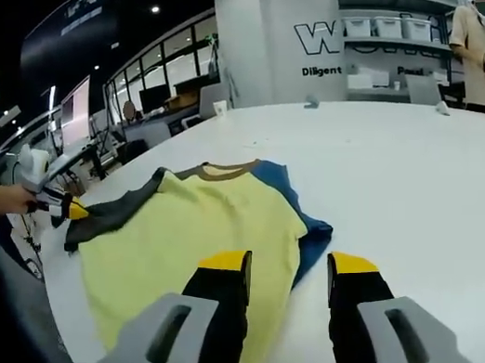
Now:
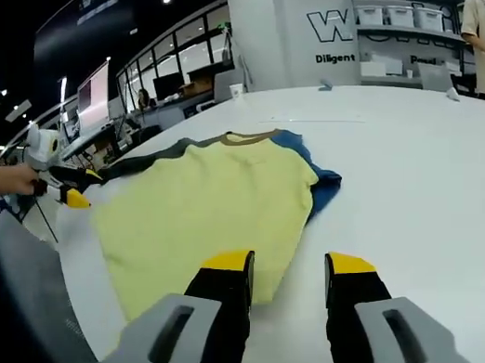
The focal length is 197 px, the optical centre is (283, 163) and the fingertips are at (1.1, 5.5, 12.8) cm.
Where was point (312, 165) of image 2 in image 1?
[299, 212]
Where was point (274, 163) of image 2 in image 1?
[257, 205]
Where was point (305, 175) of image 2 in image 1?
[292, 225]
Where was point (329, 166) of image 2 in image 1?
[318, 210]
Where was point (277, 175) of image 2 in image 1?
[259, 223]
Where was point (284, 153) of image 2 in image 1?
[268, 192]
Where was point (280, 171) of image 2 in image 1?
[264, 216]
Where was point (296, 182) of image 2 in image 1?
[282, 233]
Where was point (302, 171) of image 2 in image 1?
[288, 218]
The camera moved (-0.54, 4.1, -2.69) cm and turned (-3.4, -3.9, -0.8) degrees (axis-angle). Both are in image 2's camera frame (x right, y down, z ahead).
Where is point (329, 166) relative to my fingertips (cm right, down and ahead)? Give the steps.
In image 1: (318, 210)
Lens distortion: small
Corrected for the turn = (318, 210) rotated by (3.4, 3.9, 0.8) degrees = (331, 199)
Disparity in y = 199 - 166 = 33 px
Pixels from centre = 199 - 163 = 36 px
Depth = (focal length × move down - pixels from centre × move ahead) / disparity = (197 × 4.1 - 36 × (-2.69)) / 33 = (807.7 - (-96.84)) / 33 = 904.54 / 33 = 27.4 cm
Right of the camera ≈ 6.6 cm
Down from the camera ≈ 0.4 cm
From the fingertips = (right, down, depth) - fingertips = (6.6, 0.4, 27.4) - (1.1, 5.5, 12.8) = (5.5, -5.1, 14.6) cm
Would the fingertips close on that exact spot? no
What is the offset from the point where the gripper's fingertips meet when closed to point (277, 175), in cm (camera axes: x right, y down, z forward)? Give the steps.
In image 1: (259, 223)
Lens distortion: small
Corrected for the turn = (259, 223) rotated by (3.4, 3.9, 0.8) degrees = (272, 210)
Disparity in y = 210 - 175 = 35 px
Pixels from centre = 210 - 163 = 47 px
Depth = (focal length × move down - pixels from centre × move ahead) / disparity = (197 × 4.1 - 47 × (-2.69)) / 35 = (807.7 - (-126.43)) / 35 = 934.13 / 35 = 26.7 cm
Right of the camera = (x - centre x) × depth / focal length = (277 - 283) × 26.7 / 197 = -0.8 cm
Down from the camera = (y - centre y) × depth / focal length = (175 - 163) × 26.7 / 197 = 1.6 cm
From the fingertips = (right, down, depth) - fingertips = (-0.8, 1.6, 26.7) - (1.1, 5.5, 12.8) = (-1.9, -3.9, 13.9) cm
Would the fingertips close on that exact spot? no
